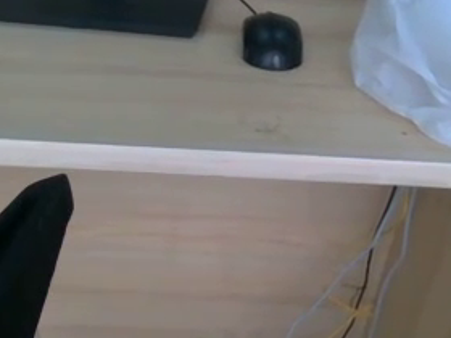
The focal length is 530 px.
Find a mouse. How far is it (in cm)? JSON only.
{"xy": [271, 34], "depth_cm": 43.4}
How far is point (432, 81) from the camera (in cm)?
35.6
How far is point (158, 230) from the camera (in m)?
0.956
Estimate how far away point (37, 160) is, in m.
0.311
